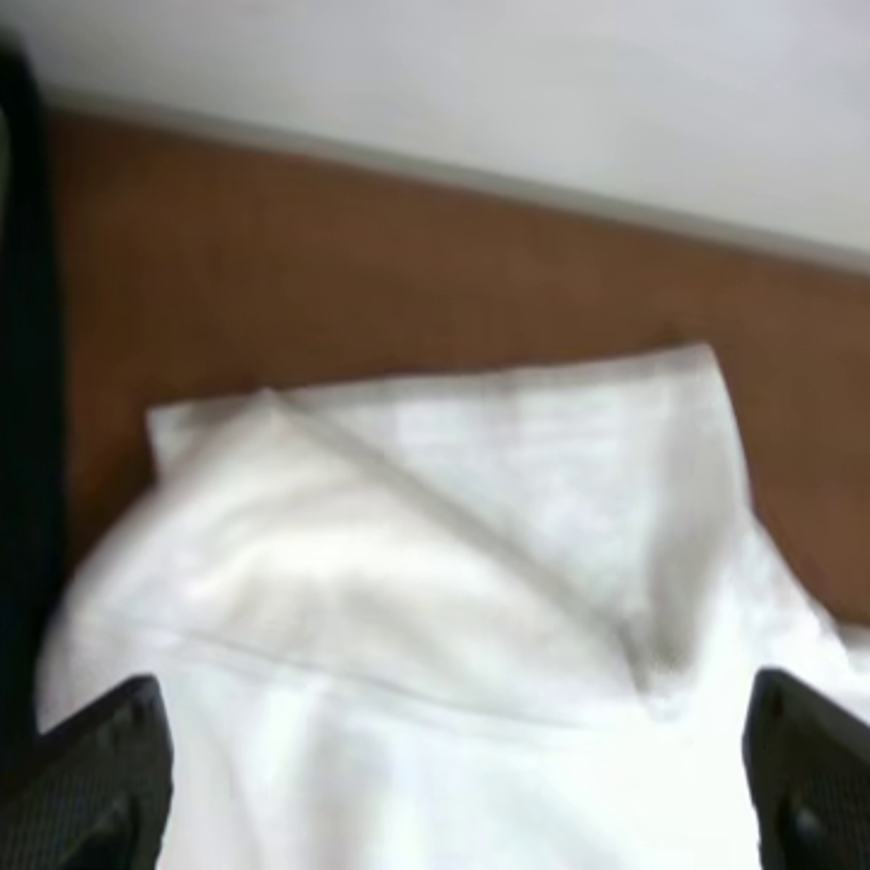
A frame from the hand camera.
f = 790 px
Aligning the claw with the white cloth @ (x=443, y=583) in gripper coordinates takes 0.6 centimeters to the left and 7.0 centimeters down.
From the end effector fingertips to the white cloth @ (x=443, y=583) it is 14.0 centimeters.
